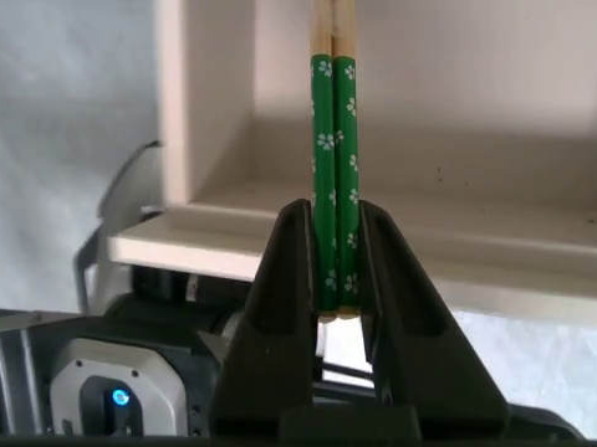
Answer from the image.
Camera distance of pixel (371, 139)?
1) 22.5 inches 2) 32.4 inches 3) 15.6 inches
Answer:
3
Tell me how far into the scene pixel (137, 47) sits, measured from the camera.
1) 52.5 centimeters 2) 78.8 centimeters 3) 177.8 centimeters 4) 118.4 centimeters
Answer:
2
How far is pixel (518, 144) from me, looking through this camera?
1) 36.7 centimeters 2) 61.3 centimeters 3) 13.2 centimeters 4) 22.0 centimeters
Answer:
1
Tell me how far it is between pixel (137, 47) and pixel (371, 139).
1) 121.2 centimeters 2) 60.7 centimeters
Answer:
2
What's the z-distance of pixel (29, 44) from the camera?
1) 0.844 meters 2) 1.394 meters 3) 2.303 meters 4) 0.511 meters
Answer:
1
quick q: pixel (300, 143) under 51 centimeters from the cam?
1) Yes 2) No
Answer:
1
